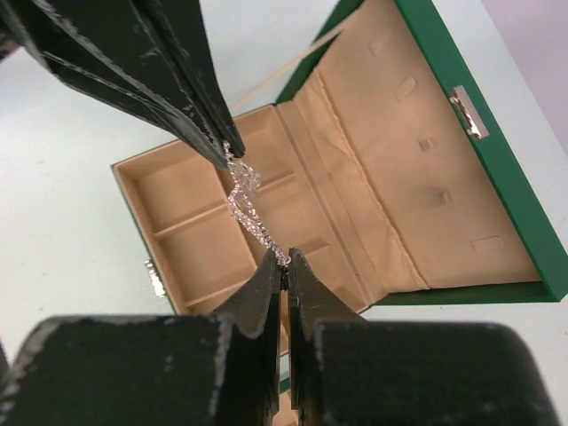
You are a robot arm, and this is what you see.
Let me know the depth of the spot at (153, 295). Give it in centimeters.
around 36.5 cm
how far away is the spot at (412, 91) from the camera in this shot
Give it in centimeters.
around 23.9 cm
How far does the camera sit from the spot at (484, 131) (centimeters)?
around 19.4 cm
What's farther from the viewpoint: the spot at (210, 69) or the spot at (104, 213)?
the spot at (104, 213)
